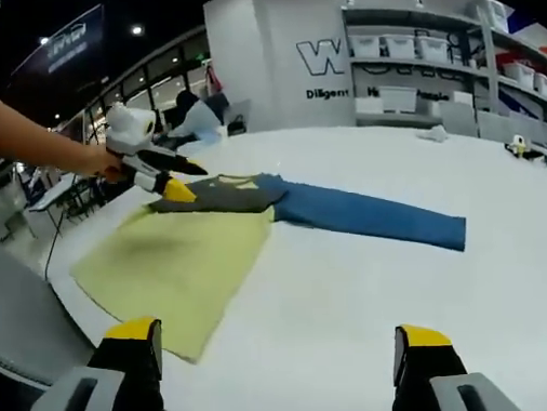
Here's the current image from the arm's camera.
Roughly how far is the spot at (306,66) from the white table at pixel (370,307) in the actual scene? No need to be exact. ~281 centimeters
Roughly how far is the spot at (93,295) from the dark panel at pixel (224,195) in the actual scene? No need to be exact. ~33 centimeters
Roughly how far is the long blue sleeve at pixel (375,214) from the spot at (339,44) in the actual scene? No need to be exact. ~265 centimeters
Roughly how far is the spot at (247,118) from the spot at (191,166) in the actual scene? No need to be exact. ~205 centimeters
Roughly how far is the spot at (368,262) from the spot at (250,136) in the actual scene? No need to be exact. ~103 centimeters
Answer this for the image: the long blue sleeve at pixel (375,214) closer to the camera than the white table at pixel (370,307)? No
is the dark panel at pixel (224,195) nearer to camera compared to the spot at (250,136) Yes
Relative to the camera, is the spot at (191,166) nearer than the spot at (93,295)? No
